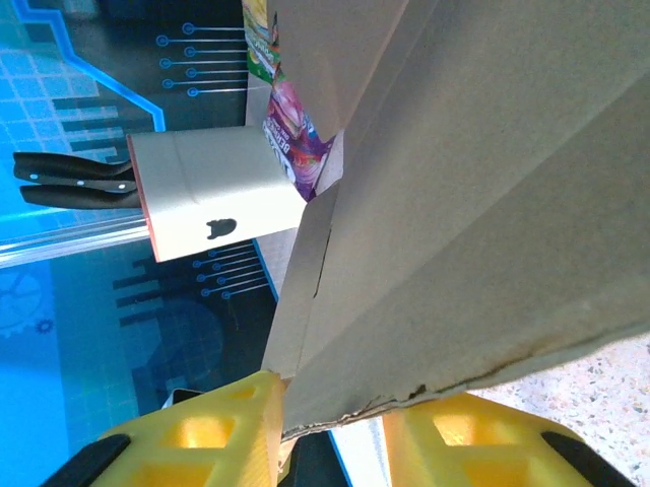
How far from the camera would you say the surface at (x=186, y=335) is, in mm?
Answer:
784
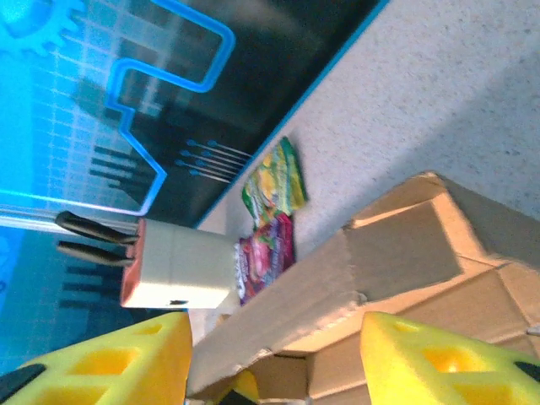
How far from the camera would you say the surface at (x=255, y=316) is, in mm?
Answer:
257
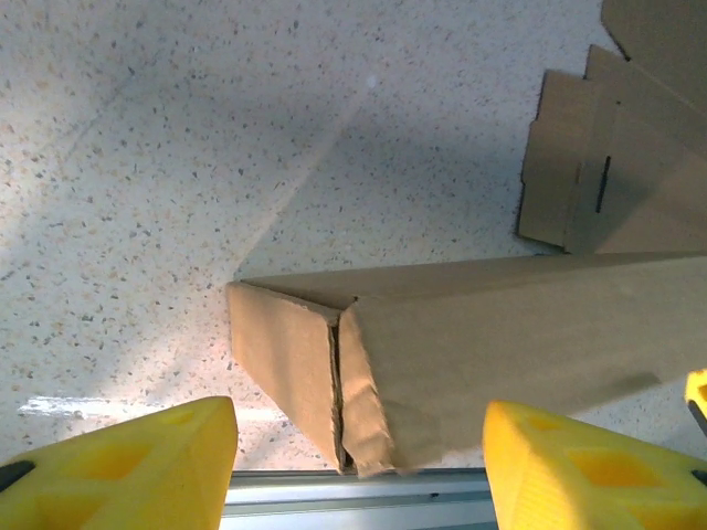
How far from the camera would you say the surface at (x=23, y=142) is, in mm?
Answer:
221
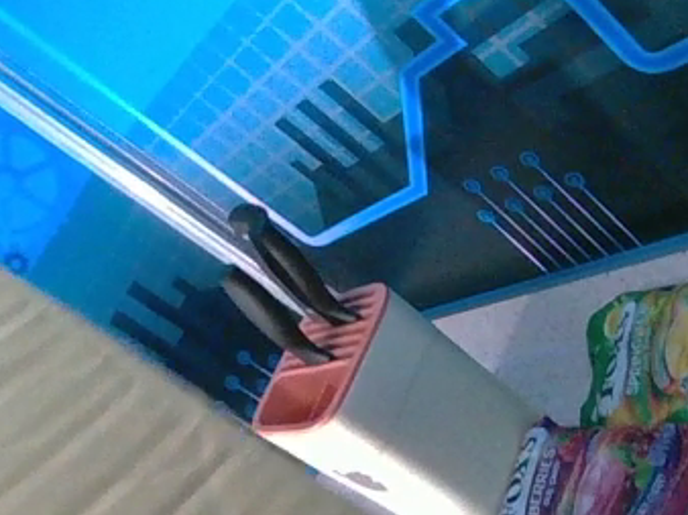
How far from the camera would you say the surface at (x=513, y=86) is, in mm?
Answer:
672
